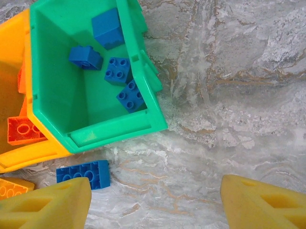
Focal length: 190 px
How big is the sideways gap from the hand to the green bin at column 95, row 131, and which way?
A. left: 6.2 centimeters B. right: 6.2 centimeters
A. left: 6.2 centimeters
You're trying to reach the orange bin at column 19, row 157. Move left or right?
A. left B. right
A. left
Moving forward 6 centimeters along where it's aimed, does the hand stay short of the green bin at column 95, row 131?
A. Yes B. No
A. Yes
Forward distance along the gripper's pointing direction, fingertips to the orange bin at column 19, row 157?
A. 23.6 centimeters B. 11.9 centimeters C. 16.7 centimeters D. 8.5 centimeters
B. 11.9 centimeters
